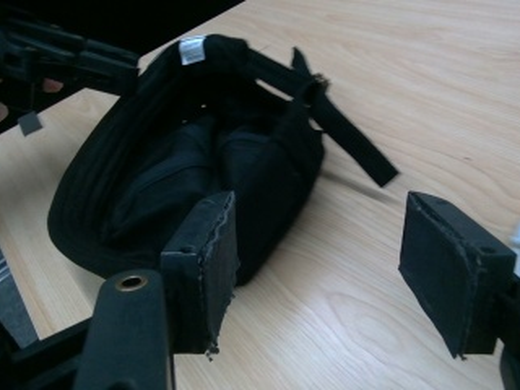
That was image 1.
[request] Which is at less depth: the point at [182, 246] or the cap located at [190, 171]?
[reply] the point at [182, 246]
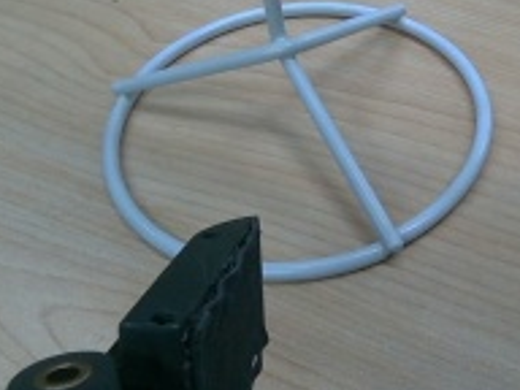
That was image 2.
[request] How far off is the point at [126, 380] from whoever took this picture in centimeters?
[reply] 7.3 cm
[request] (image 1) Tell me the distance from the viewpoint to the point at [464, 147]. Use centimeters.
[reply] 23.6 cm
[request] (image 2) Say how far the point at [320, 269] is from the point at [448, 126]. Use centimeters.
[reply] 7.4 cm
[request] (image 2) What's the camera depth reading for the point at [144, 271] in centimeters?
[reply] 18.6 cm
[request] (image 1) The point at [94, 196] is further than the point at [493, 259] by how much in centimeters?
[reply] 20.0 cm
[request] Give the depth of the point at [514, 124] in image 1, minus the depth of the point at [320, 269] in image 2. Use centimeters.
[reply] 6.8 cm
